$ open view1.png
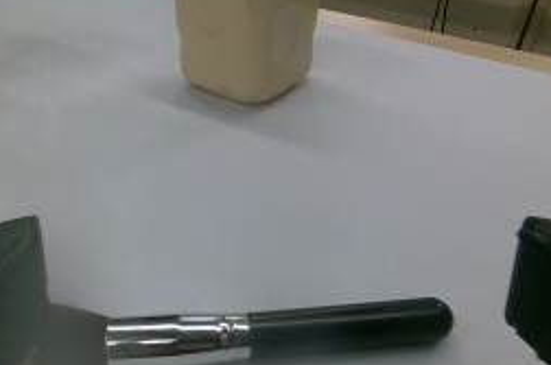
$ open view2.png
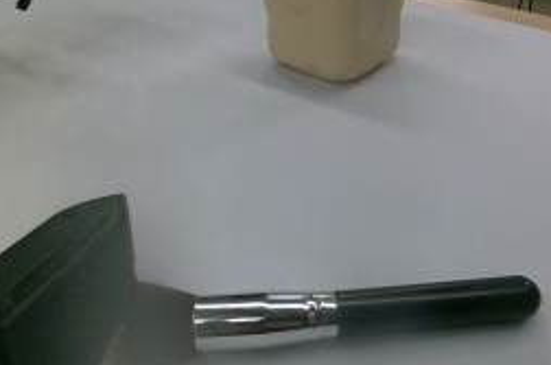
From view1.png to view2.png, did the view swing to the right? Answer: no
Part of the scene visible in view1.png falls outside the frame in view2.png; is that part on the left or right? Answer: right
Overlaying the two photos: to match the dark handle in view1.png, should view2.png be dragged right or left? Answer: left
